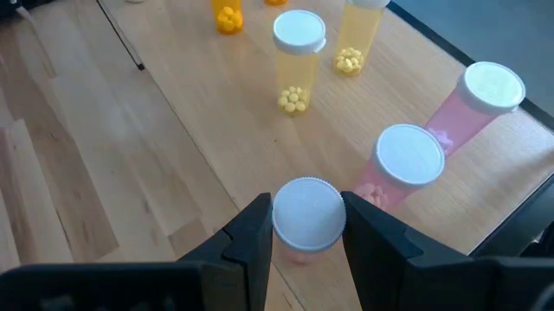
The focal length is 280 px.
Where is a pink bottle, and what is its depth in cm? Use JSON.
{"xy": [487, 95], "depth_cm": 12.1}
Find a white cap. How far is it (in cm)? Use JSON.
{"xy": [299, 26], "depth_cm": 14.0}
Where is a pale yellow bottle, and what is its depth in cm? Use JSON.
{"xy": [362, 14], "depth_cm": 16.0}
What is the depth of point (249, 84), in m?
0.201
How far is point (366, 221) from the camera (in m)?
0.079
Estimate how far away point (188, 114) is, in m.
0.189
